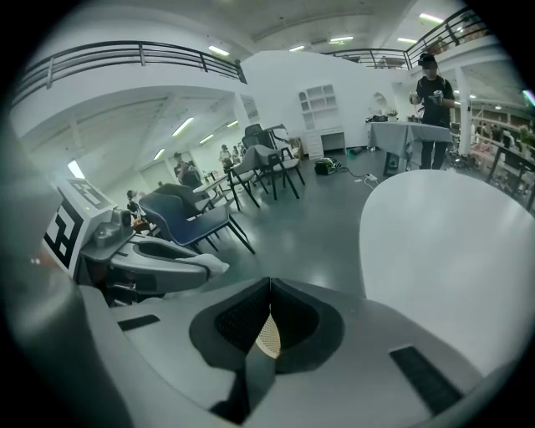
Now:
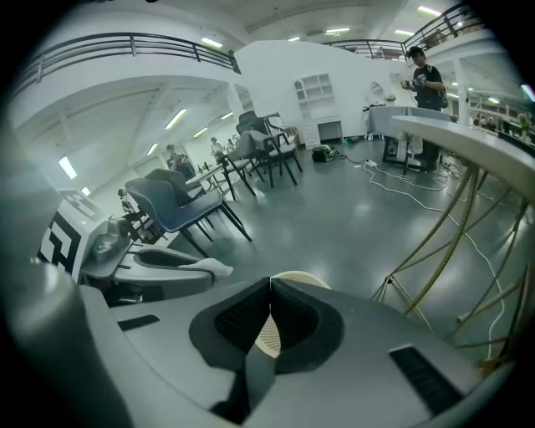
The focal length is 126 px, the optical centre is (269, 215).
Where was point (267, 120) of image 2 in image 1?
[271, 132]
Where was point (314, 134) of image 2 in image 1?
[318, 145]
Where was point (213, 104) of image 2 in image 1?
[219, 113]
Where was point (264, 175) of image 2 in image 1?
[268, 186]
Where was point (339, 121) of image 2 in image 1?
[342, 132]
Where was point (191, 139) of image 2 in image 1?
[197, 145]
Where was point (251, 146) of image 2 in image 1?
[256, 160]
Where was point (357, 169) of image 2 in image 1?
[358, 183]
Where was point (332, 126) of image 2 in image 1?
[335, 137]
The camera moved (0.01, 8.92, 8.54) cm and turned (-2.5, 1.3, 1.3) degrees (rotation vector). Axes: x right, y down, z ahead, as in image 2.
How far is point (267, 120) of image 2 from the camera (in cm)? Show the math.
Match in image 1: (271, 132)
Lens distortion: too large to triangulate
Depth by eye ≈ 243.2 cm
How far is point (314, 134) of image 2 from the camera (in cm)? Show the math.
Match in image 1: (318, 145)
Lens distortion: too large to triangulate
Depth by eye ≈ 294.0 cm
